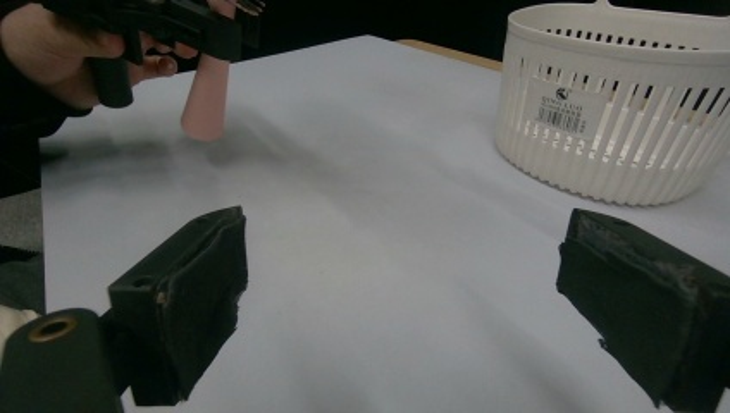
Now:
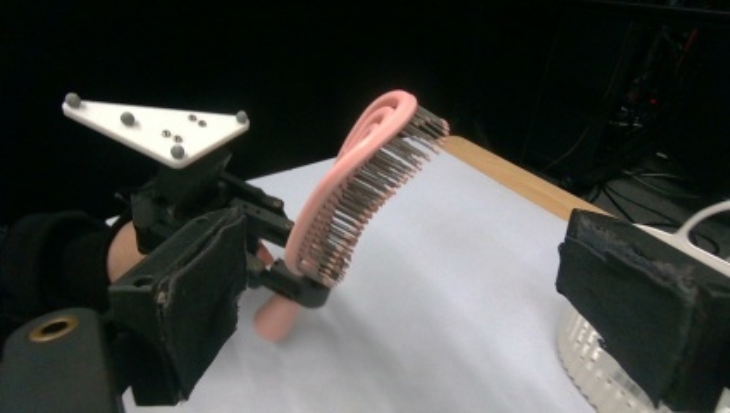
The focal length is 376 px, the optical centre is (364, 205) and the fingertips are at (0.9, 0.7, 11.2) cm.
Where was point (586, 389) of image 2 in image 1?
[525, 164]
